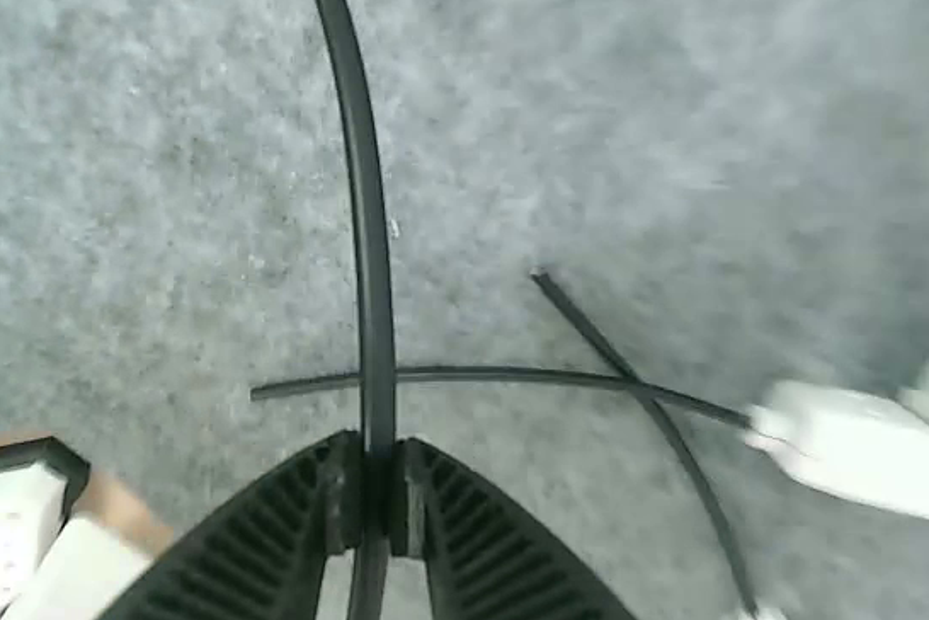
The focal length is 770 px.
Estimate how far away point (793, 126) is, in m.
0.179
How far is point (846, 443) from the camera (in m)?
0.188
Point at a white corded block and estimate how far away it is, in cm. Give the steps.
Pixel: (858, 447)
Edge pixels: (848, 497), (875, 397)
Size in the image = √((875 - 848)² + (497 - 397)²) = 104 px
Physical size ≈ 2.7 cm
Distance from the camera = focal length × physical size / size in the image = 770 × 2.7 / 104 = 20.0 cm
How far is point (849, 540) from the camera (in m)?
0.240
